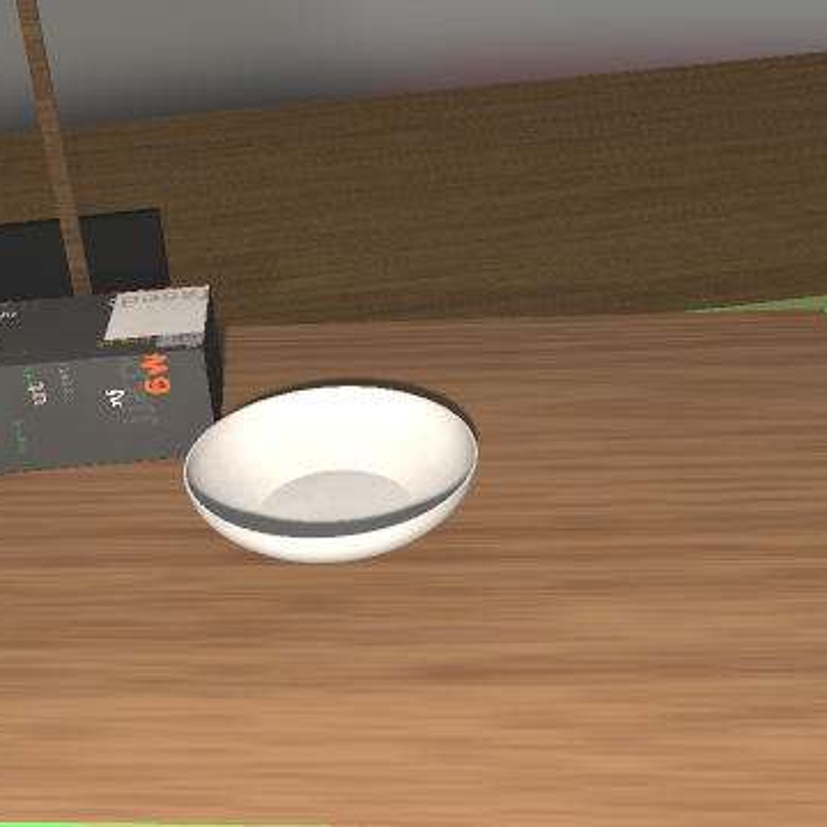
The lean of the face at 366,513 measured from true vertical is 90 degrees.
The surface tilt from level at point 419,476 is 31 degrees.
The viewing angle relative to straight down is 61 degrees.
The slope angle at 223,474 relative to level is 43 degrees.
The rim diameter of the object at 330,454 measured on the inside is 13.2 centimetres.
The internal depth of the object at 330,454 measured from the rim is 3.1 centimetres.
